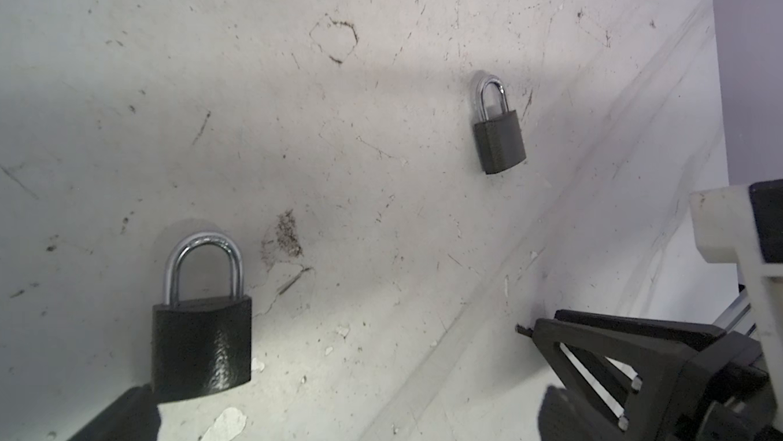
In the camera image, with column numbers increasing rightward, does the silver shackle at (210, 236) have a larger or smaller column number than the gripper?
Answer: Smaller.
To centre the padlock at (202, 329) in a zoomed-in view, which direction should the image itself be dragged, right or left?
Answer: Right.
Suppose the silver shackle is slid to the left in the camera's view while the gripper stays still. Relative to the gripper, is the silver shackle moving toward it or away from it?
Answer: Away from it.
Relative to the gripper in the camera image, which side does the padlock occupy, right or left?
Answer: Left.
